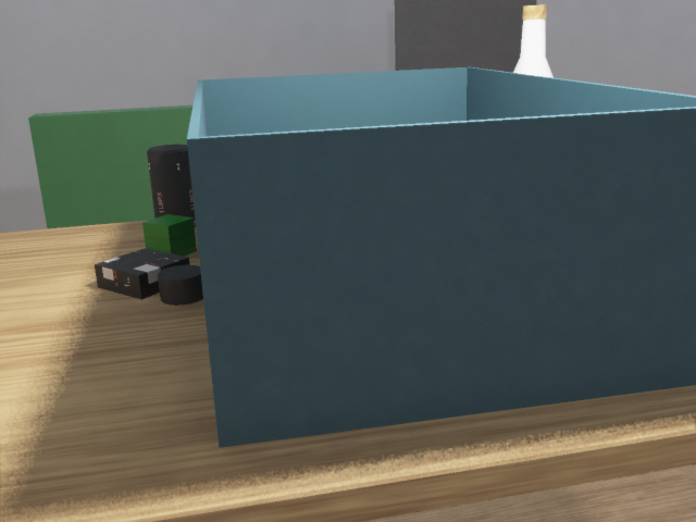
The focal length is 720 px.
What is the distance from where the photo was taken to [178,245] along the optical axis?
94.8 centimetres

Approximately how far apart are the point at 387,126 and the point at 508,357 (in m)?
0.197

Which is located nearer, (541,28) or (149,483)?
(149,483)

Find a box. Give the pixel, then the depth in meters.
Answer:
[136, 272], 0.807 meters

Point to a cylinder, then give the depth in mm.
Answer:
[181,285], 779 mm

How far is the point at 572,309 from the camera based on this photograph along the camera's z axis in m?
0.533

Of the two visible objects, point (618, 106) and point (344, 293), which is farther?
point (618, 106)

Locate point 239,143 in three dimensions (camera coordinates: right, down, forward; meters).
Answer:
(-0.068, -0.074, 0.452)

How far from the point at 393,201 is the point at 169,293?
383 millimetres

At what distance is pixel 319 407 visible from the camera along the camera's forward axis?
518 millimetres

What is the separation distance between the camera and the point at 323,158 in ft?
1.525

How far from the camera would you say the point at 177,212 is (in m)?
1.071

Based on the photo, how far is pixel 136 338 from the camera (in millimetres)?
703

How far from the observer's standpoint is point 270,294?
0.486 meters

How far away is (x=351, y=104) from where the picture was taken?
3.447ft

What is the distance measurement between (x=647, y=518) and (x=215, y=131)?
1473mm

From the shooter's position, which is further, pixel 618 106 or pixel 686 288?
pixel 618 106

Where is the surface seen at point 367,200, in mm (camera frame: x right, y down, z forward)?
(13, -40, 479)

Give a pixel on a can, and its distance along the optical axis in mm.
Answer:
(171,181), 1055 mm

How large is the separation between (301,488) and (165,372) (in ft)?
0.713

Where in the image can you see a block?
(171, 235)
